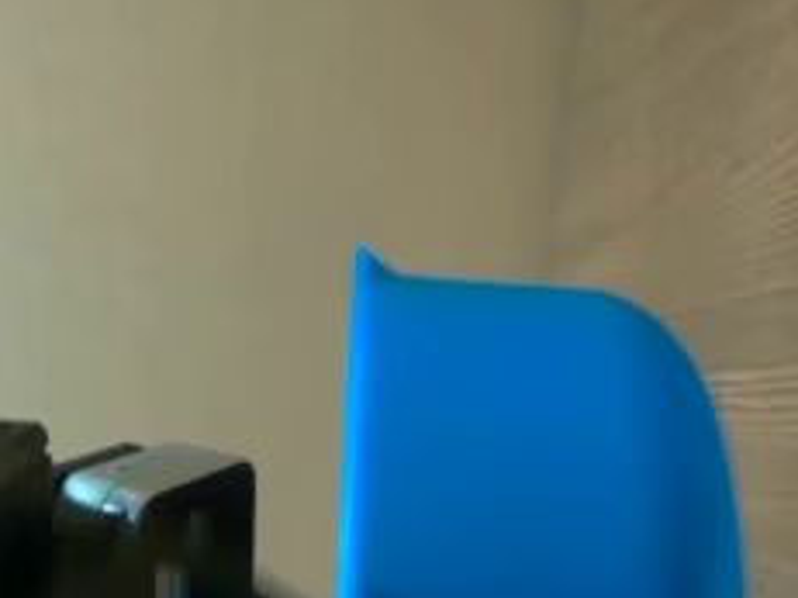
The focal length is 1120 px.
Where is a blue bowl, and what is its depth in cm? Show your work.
Position in the image: (540, 502)
Edge pixels: (344, 565), (744, 585)
Size in the image = sqrt((744 - 344)^2 + (585 - 565)^2) = 400 px
True size ≈ 3.8 cm
Depth = focal length * true size / size in the image = 1120 * 3.8 / 400 = 10.6 cm
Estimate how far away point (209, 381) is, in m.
0.834
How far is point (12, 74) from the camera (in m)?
0.796
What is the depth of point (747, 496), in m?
0.562
